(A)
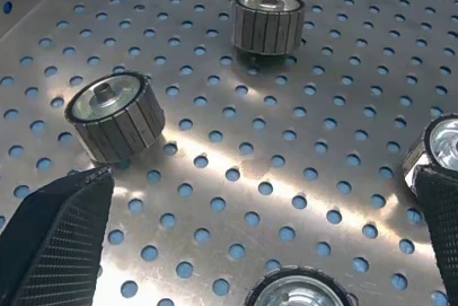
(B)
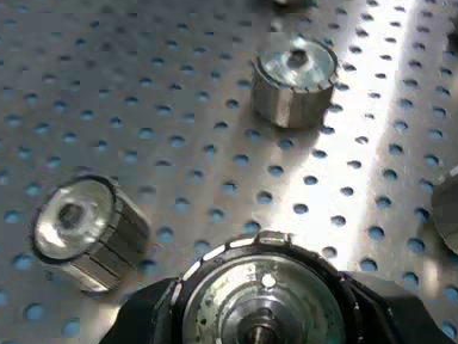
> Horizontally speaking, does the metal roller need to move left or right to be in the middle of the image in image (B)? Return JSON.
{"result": "right"}
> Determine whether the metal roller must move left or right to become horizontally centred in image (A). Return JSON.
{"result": "right"}
